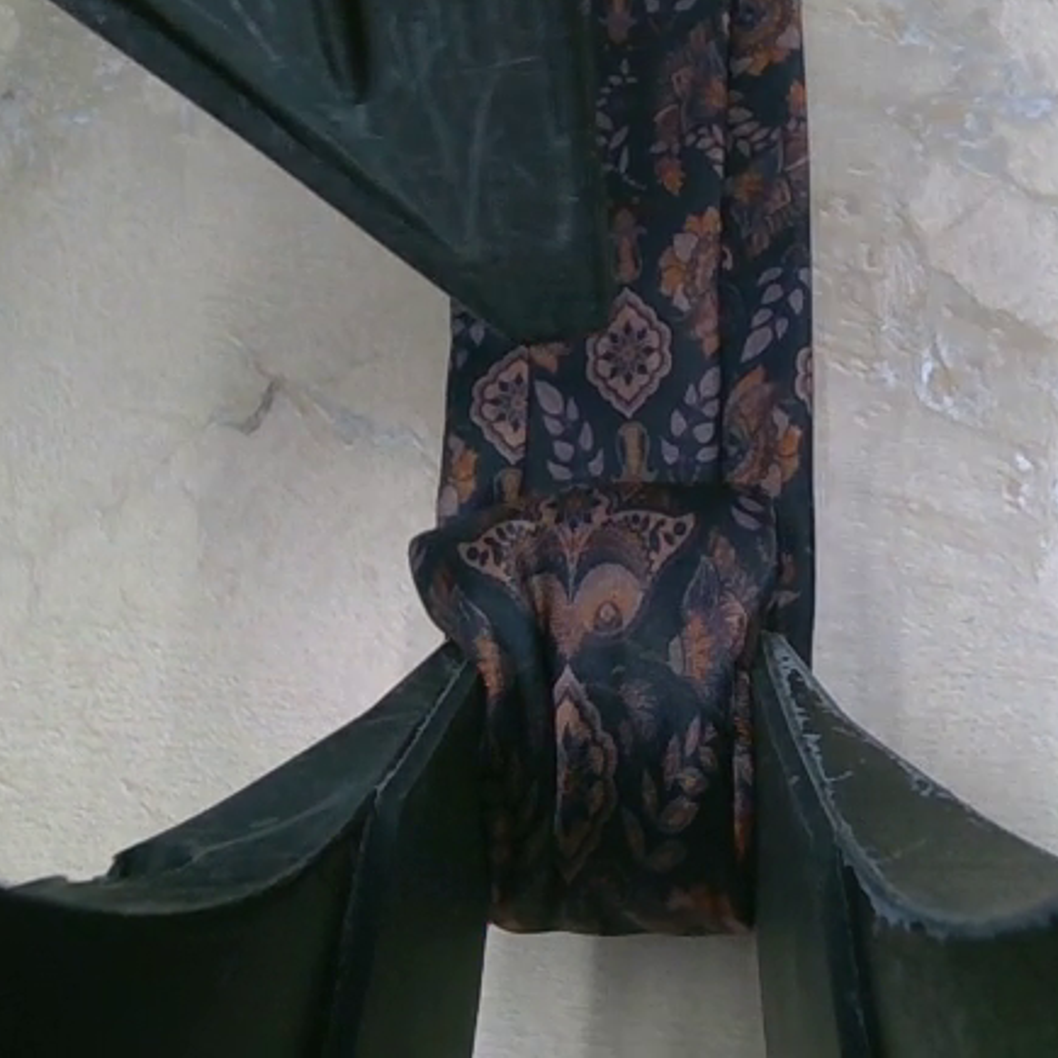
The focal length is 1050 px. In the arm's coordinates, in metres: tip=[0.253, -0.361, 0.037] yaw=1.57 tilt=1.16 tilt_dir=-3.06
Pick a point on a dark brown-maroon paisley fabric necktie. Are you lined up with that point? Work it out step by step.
Dark brown-maroon paisley fabric necktie: pixel (611, 558)
Where the gripper would land if lowered vertically: (628, 651)
Error right in the image ≈ 0.000 m
Error up in the image ≈ 0.010 m
Image right, in the arm's axes = (cos(yaw), sin(yaw)) = (cos(1.57), sin(1.57)) = (0.001, 1.000)
Image up, in the arm's axes = (-sin(yaw), cos(yaw)) = (-1.000, 0.001)
Move = error right · image right + error up · image up = 0.000 · (0.001, 1.000) + 0.010 · (-1.000, 0.001) = (-0.010, 0.000) m
New position = tip + move = (0.253, -0.361) + (-0.010, 0.000) = (0.243, -0.361) m
Length of the move = √((-0.010)² + 0.000²) = 0.010 m
Lined up (within 0.02 m)? 0.010 < 0.02, so yes
